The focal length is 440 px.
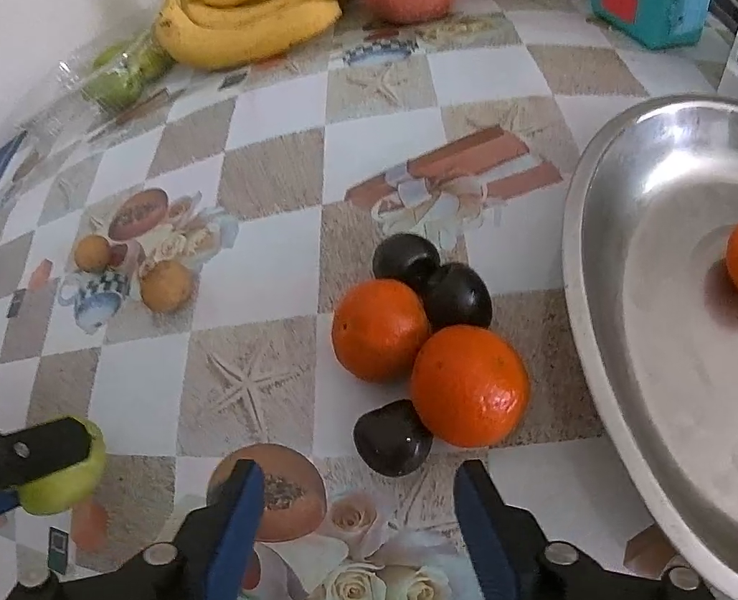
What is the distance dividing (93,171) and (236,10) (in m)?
0.189

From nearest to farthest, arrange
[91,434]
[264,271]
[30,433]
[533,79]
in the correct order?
1. [30,433]
2. [91,434]
3. [264,271]
4. [533,79]

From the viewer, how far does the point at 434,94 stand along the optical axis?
0.790 feet

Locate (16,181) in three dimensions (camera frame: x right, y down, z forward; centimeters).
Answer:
(-40.5, -15.5, 37.9)

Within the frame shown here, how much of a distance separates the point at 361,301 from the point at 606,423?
0.091 meters

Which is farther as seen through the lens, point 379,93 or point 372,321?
point 379,93

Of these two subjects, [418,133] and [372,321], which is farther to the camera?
[418,133]

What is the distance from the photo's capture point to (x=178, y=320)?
21.1cm

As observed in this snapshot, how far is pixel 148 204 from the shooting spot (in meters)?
0.263

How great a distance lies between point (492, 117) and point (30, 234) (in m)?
0.374

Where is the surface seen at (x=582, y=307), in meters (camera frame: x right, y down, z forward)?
(0.069, 0.001, 0.131)

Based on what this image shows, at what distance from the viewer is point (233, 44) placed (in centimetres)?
29.8

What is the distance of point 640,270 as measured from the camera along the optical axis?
0.162m

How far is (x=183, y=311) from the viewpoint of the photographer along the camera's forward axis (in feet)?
0.697

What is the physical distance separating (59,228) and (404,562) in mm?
342

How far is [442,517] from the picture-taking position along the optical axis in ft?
0.461

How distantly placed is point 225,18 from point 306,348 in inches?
12.58

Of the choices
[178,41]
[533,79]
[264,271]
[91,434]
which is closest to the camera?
[91,434]

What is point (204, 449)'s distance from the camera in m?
0.174

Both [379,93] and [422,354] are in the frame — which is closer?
[422,354]

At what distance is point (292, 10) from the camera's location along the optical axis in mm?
287

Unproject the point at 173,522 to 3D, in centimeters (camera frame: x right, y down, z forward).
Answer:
(-8.6, 9.5, 16.1)

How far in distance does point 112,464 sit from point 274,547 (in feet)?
0.325
